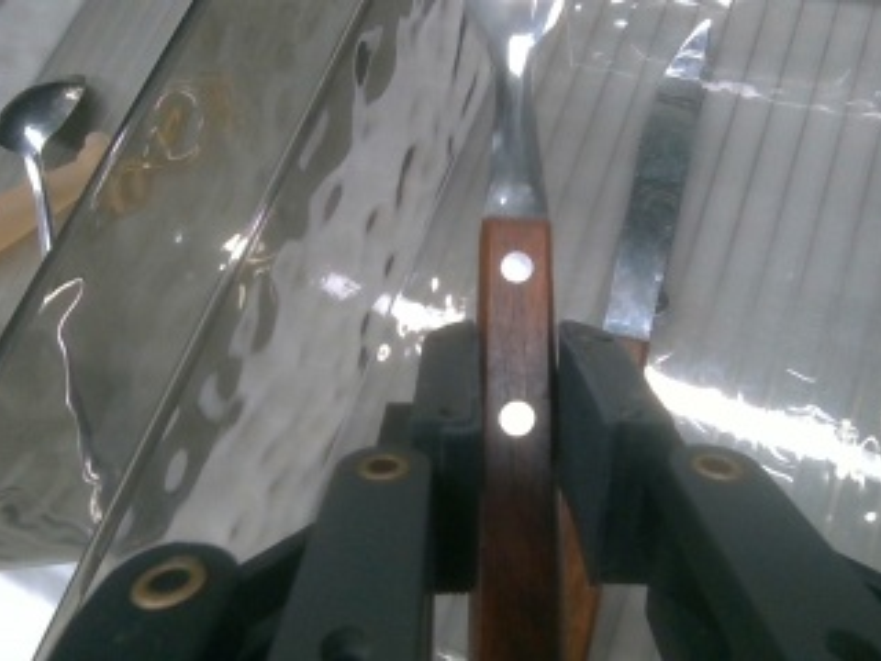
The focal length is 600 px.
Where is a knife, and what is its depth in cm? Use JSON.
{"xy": [637, 304], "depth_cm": 17.4}
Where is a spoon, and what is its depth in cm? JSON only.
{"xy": [42, 106], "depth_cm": 22.8}
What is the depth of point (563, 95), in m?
0.200
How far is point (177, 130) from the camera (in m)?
0.143
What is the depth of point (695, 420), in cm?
16.4
